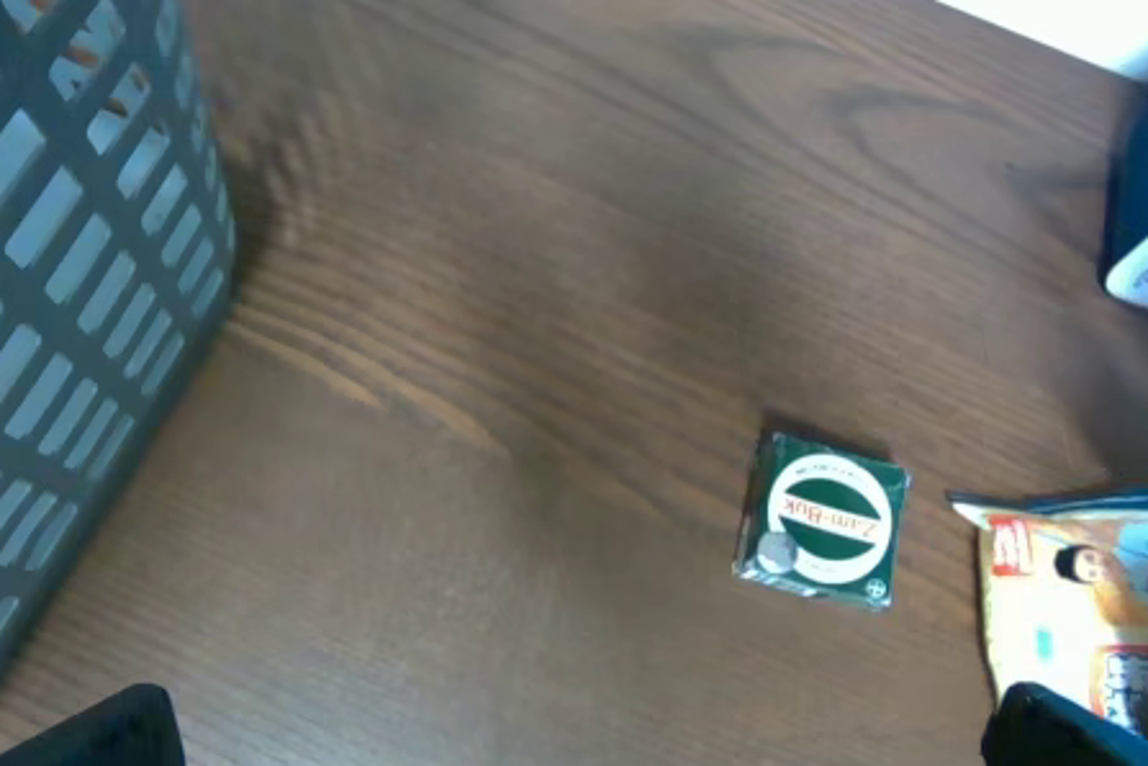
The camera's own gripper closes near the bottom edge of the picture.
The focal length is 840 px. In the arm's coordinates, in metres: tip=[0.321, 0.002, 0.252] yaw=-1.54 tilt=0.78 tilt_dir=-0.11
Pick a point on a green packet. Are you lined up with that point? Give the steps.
Green packet: pixel (823, 492)
Spot straight below the gripper: (481, 715)
Error right in the picture ≈ 0.141 m
Error up in the picture ≈ 0.093 m
Picture right, in the arm's axes = (cos(yaw), sin(yaw)) = (cos(-1.54), sin(-1.54)) = (0.031, -1.000)
Picture up, in the arm's axes = (-sin(yaw), cos(yaw)) = (1.000, 0.031)
Move = error right * picture right + error up * picture up = 0.141 * (0.031, -1.000) + 0.093 * (1.000, 0.031) = (0.097, -0.138) m
Target = tip + move = (0.321, 0.002) + (0.097, -0.138) = (0.418, -0.136) m
Distance to move = sqrt(0.097^2 + (-0.138)^2) = 0.169 m
Lined up (within 0.02 m)? 0.169 >= 0.02, so no
